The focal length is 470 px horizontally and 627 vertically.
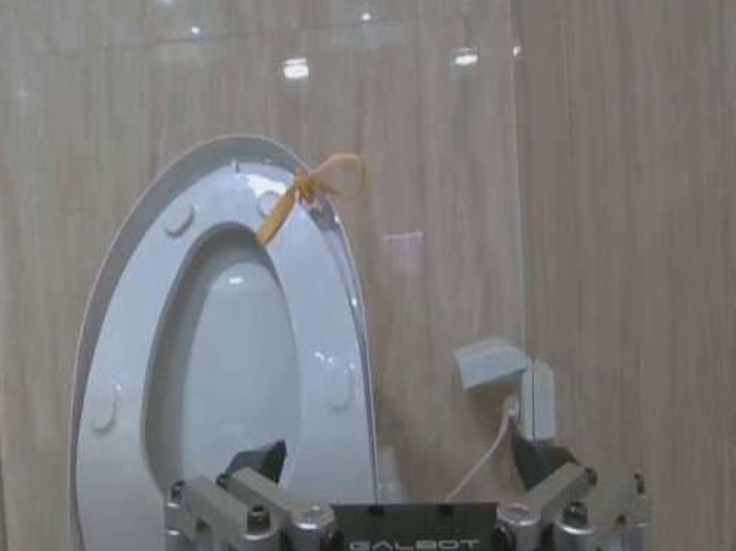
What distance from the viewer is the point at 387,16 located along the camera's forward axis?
96.3 cm

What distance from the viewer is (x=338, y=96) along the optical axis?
96.6cm

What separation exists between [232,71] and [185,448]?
0.580 meters

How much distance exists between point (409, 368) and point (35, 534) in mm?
807

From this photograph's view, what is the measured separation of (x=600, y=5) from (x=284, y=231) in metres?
0.468

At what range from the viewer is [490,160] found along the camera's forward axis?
970 mm

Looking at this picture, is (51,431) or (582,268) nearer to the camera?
(582,268)

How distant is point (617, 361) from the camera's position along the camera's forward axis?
1.916 feet

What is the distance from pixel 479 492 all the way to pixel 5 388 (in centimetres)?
98.3

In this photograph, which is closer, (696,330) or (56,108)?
(696,330)

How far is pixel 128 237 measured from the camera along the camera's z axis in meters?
0.674

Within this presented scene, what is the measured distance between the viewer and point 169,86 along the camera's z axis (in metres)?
0.966

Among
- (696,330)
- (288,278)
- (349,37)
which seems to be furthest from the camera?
(349,37)

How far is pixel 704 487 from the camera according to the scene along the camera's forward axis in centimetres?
42.4

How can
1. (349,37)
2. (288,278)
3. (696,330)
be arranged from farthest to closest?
(349,37)
(288,278)
(696,330)

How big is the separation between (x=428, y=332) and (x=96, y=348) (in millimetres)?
593

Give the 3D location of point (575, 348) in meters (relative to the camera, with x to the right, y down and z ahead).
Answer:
(0.319, 0.084, 0.712)

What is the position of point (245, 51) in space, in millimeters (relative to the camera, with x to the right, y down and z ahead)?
(-244, -333, 962)

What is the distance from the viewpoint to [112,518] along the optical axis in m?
0.594

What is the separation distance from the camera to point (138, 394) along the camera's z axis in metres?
0.605

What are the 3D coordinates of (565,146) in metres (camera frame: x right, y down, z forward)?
(0.303, -0.149, 0.723)

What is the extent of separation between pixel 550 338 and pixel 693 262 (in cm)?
39.2

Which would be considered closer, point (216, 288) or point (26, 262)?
point (216, 288)
